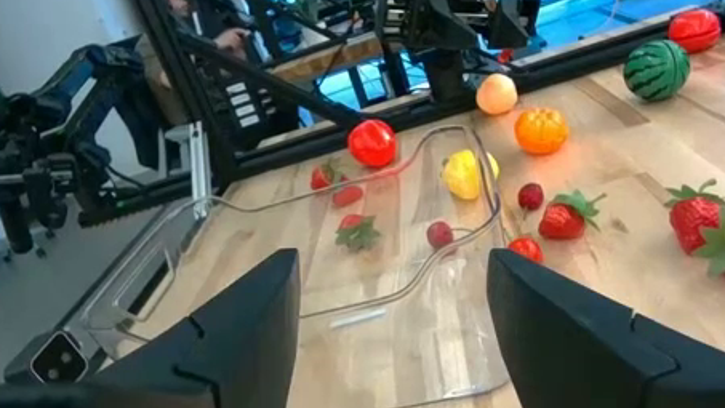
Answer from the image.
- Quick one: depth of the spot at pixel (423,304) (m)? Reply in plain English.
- In camera coordinates, the spot at pixel (423,304) has a depth of 0.386 meters.
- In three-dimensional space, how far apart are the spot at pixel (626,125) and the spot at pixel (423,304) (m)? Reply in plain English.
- In the real scene, the spot at pixel (626,125) and the spot at pixel (423,304) are separated by 0.307 meters, point to point.
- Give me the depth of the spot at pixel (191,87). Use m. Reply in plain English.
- The estimated depth of the spot at pixel (191,87) from the camera is 0.705 meters.
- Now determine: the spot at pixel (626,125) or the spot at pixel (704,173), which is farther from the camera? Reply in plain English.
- From the camera's viewpoint, the farther of the spot at pixel (626,125) and the spot at pixel (704,173) is the spot at pixel (626,125).
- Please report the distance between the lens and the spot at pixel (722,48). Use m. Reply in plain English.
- The camera sees the spot at pixel (722,48) at a depth of 0.620 meters.
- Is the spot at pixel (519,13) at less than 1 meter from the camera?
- Yes.
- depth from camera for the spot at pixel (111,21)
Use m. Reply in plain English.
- In this image, the depth of the spot at pixel (111,21) is roughly 3.418 meters.
